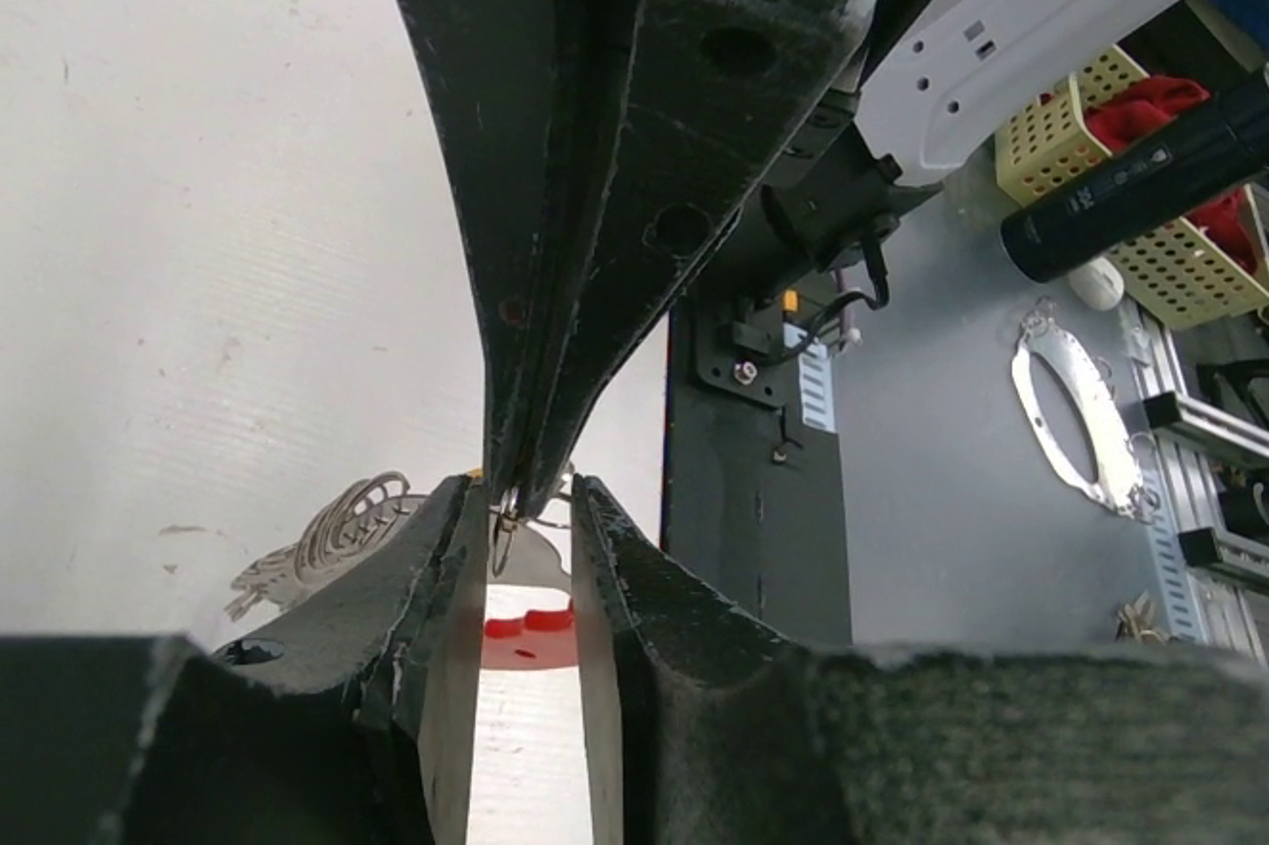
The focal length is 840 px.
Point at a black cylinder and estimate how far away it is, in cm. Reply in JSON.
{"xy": [1256, 125], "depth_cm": 58.3}
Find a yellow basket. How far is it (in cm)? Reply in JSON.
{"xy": [1193, 288], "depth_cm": 78.6}
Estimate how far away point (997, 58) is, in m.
0.365
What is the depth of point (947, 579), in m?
0.541
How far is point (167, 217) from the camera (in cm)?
39.4
